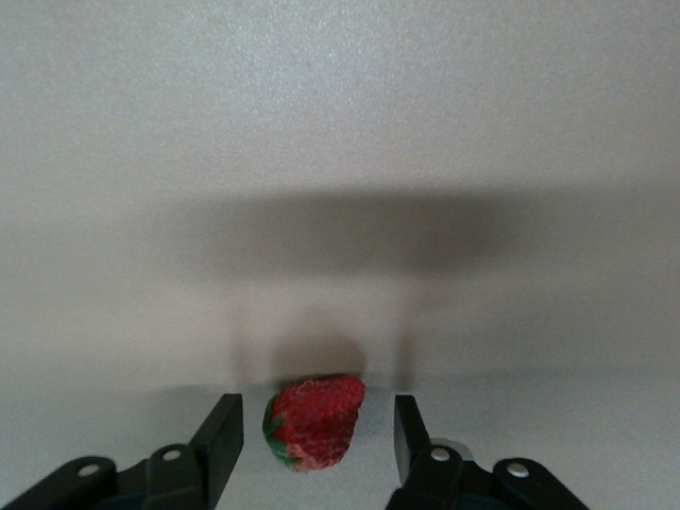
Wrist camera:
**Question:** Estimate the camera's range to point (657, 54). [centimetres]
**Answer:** 12.1 centimetres

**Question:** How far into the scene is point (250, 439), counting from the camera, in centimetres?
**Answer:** 16.5 centimetres

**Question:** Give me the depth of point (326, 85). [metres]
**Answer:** 0.128 metres

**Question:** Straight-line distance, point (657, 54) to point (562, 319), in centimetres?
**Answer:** 8.7 centimetres

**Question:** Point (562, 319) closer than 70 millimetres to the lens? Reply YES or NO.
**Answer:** NO

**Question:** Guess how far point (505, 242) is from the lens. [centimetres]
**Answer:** 13.9 centimetres

